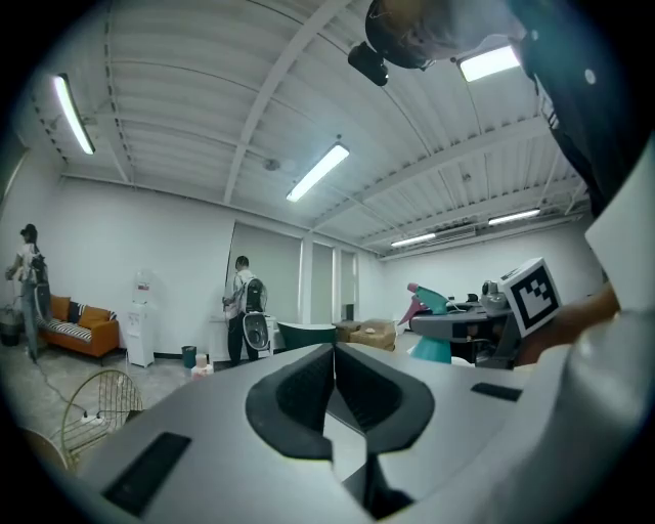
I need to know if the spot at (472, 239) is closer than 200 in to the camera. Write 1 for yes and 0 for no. 1
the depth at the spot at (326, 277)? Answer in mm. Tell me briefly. The range from the camera to the spot at (326, 277) is 3890 mm.
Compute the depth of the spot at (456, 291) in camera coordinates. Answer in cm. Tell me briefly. From the lens, the spot at (456, 291) is about 344.6 cm away.
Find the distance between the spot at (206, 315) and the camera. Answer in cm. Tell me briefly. The camera is separated from the spot at (206, 315) by 209.8 cm.
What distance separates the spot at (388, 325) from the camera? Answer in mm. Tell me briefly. The camera sees the spot at (388, 325) at a depth of 2745 mm.
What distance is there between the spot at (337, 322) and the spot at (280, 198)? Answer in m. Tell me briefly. The real-world distance between the spot at (337, 322) and the spot at (280, 198) is approximately 3.009 m.
